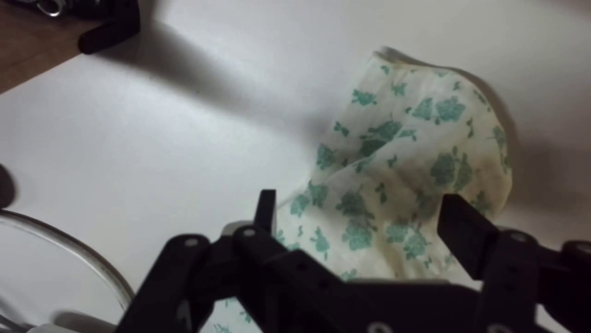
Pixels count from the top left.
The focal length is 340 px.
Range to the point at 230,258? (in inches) It's about 4.4in away.
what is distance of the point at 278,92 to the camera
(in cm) Around 19.4cm.
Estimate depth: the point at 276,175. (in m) Looks like 0.212m.
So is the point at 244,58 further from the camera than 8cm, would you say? Yes.
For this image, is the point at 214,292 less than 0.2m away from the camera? Yes.
